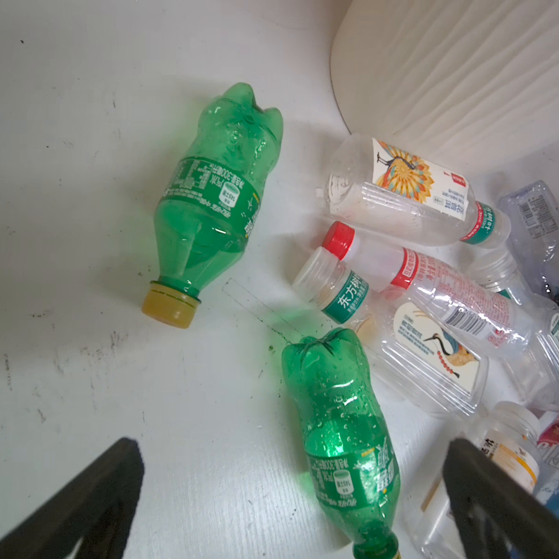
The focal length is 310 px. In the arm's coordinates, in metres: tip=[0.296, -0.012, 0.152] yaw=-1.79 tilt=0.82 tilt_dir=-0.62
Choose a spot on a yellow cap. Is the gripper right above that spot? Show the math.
Yellow cap: pixel (169, 305)
Going straight down, the gripper lands at: (212, 411)
Offset right in the picture ~ -0.036 m
Offset up in the picture ~ 0.060 m
Picture right, in the arm's axes = (cos(yaw), sin(yaw)) = (cos(-1.79), sin(-1.79)) = (-0.217, -0.976)
Picture up, in the arm's axes = (-sin(yaw), cos(yaw)) = (0.976, -0.217)
Move = offset right * picture right + offset up * picture up = -0.036 * (-0.217, -0.976) + 0.060 * (0.976, -0.217) = (0.066, 0.022) m
New position = tip + move = (0.296, -0.012) + (0.066, 0.022) = (0.362, 0.010) m
Distance to move = sqrt(0.066**2 + 0.022**2) = 0.070 m
Lined up (within 0.02 m)? 0.070 >= 0.02, so no
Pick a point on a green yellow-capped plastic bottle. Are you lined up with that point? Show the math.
Green yellow-capped plastic bottle: pixel (209, 204)
Going straight down, the gripper lands at: (212, 411)
Offset right in the picture ~ -0.019 m
Offset up in the picture ~ 0.115 m
Picture right, in the arm's axes = (cos(yaw), sin(yaw)) = (cos(-1.79), sin(-1.79)) = (-0.217, -0.976)
Picture up, in the arm's axes = (-sin(yaw), cos(yaw)) = (0.976, -0.217)
Move = offset right * picture right + offset up * picture up = -0.019 * (-0.217, -0.976) + 0.115 * (0.976, -0.217) = (0.116, -0.006) m
New position = tip + move = (0.296, -0.012) + (0.116, -0.006) = (0.412, -0.018) m
Distance to move = sqrt(0.116**2 + (-0.006)**2) = 0.116 m
Lined up (within 0.02 m)? 0.116 >= 0.02, so no
